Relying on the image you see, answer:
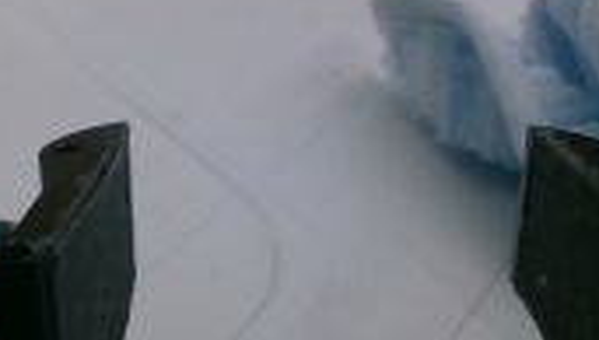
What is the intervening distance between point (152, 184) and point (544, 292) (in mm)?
111

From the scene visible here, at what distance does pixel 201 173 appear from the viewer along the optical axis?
189 mm

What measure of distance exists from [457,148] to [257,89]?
6.0 cm

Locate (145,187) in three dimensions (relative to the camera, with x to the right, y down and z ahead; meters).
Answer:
(-0.037, 0.004, 0.181)

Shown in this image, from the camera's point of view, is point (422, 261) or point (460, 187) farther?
point (460, 187)

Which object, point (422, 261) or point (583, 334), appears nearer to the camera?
point (583, 334)

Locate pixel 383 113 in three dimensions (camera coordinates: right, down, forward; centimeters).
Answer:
(2.4, -1.6, 22.4)

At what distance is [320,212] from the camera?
0.190m

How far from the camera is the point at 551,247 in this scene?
90 mm

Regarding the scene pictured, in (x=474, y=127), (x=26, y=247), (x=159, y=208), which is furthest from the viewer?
(x=474, y=127)

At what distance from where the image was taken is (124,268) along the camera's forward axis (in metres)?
0.092

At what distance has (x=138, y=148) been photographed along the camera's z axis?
0.620 ft

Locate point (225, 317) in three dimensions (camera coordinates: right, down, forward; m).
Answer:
(-0.016, 0.031, 0.162)

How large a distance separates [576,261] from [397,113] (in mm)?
144

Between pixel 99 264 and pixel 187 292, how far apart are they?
0.082 m

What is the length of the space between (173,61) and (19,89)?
45mm

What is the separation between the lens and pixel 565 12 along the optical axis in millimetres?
195

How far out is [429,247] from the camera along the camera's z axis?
192mm

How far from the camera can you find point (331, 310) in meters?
0.171

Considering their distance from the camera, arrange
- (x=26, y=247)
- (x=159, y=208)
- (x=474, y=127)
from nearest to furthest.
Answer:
1. (x=26, y=247)
2. (x=159, y=208)
3. (x=474, y=127)

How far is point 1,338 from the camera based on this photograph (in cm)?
7.1

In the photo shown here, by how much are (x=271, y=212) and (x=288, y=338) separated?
0.035 m

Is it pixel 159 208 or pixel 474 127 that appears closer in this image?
pixel 159 208
